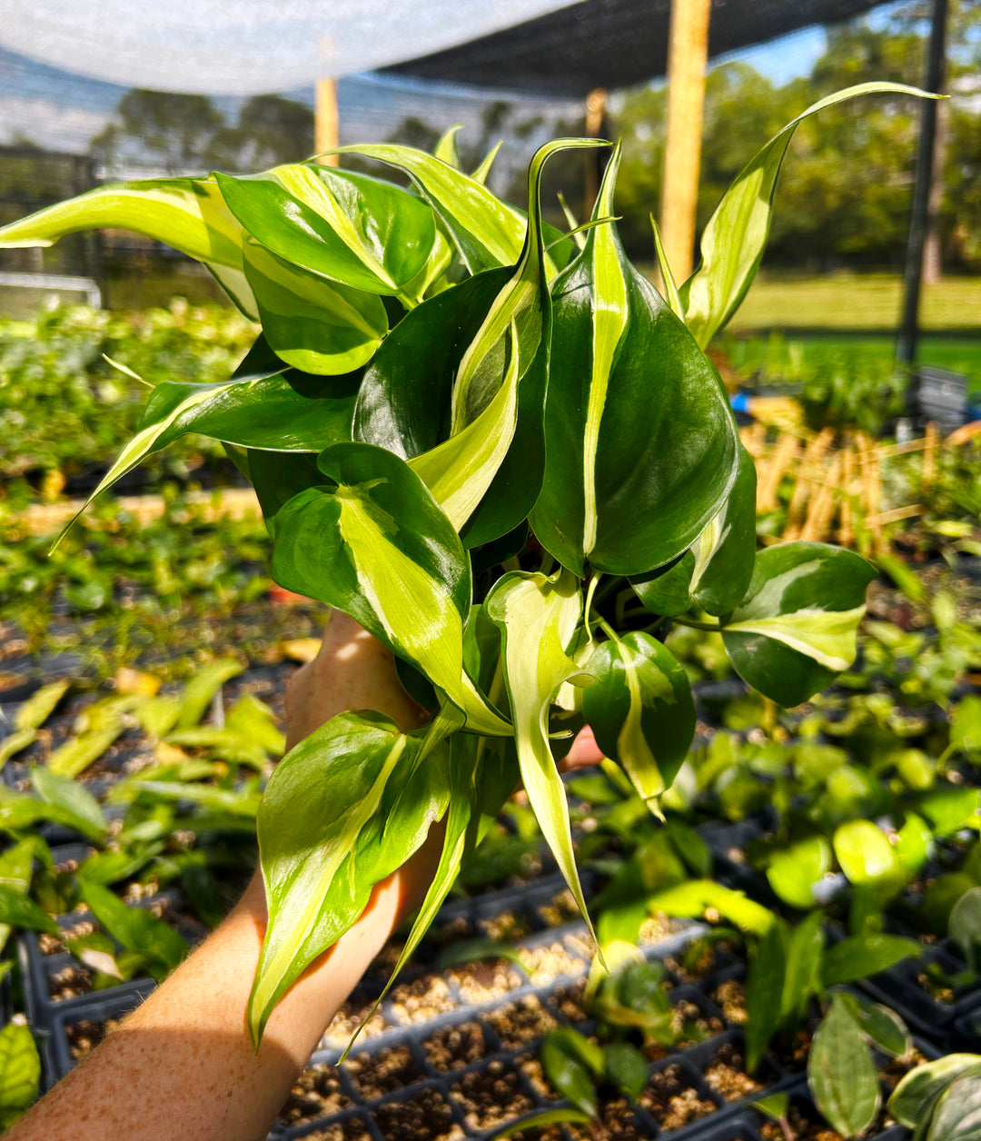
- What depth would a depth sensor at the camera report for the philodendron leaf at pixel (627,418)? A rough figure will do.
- About 408mm.
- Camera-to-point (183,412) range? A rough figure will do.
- About 417mm.
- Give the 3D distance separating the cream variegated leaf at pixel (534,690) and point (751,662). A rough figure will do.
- About 126mm.
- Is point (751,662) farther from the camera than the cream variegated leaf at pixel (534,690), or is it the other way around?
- Point (751,662).
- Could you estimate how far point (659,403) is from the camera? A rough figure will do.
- About 404mm.
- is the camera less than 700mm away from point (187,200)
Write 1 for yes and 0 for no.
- 1
